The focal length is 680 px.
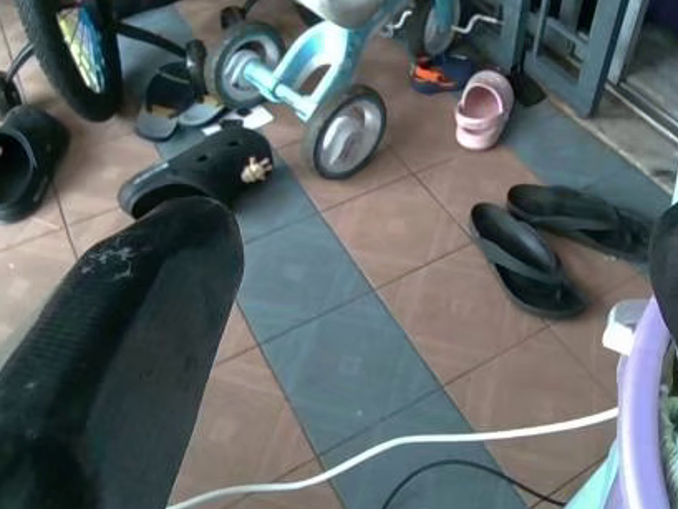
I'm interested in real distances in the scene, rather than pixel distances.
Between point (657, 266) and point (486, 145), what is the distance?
113.7 centimetres

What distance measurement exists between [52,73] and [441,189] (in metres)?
0.661

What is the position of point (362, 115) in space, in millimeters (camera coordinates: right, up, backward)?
(40, 235, -1124)

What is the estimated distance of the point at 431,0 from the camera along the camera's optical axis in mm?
1268

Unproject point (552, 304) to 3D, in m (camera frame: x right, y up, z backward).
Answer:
(0.320, -0.075, -0.984)

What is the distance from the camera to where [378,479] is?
874 mm

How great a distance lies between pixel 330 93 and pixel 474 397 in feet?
1.847

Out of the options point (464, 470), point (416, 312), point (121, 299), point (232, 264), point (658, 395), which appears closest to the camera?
point (121, 299)

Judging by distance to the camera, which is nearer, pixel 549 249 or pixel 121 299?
pixel 121 299

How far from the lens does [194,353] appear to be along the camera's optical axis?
3.47 inches

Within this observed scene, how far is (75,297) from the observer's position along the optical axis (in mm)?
71

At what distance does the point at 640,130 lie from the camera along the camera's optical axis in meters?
1.189

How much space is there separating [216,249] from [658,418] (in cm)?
23.8

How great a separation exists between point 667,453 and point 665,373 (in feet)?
0.120

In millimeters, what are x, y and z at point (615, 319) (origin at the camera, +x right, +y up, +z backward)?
(131, -31, -309)

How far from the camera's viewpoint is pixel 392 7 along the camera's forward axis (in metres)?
1.190

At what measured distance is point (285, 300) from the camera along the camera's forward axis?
1.051m

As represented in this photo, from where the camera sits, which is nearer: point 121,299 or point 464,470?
point 121,299

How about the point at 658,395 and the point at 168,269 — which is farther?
the point at 658,395

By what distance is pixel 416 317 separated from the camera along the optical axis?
3.317ft

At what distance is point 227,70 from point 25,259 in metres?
0.467

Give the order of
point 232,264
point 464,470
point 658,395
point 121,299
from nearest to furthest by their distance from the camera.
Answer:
point 121,299 < point 232,264 < point 658,395 < point 464,470

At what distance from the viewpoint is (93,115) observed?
122.3 cm
